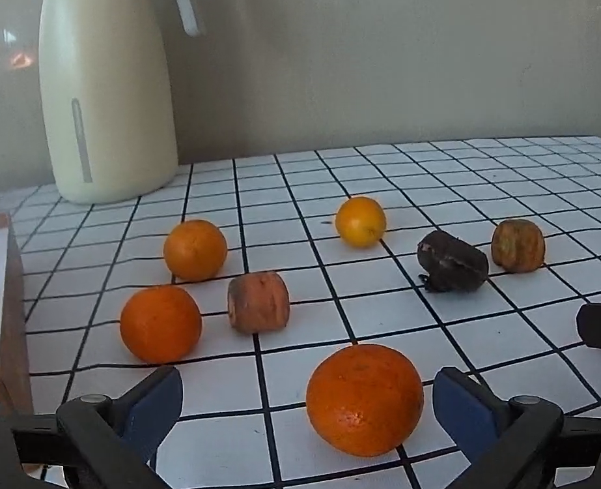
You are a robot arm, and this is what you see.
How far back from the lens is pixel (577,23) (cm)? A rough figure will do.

Around 58 centimetres.

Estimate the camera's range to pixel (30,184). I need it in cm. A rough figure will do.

Around 56 centimetres.

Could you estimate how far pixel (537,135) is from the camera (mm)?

Around 642 millimetres.

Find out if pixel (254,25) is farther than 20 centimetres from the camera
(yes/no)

Yes.

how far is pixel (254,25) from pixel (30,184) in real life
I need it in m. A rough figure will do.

Around 0.34 metres.

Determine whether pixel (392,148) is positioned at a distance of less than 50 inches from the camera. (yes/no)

Yes.

